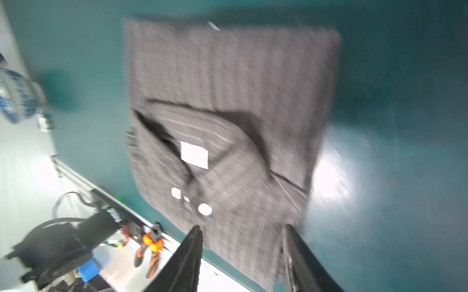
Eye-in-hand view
* **the white button near (205, 209) lateral offset from jaws (cm; count right as positive):** -3.3
* **the fabric near (210, 98) left or right of hand:** left
* **viewer distance to the fabric near (210, 98) (cm):** 13.7
* **the white button near (205, 209) forward offset from the gripper tips along the gripper's axis (cm):** 7.2
* **the fabric near (210, 98) vertical offset from gripper line, gripper frame (cm; positive means down):** -5.6
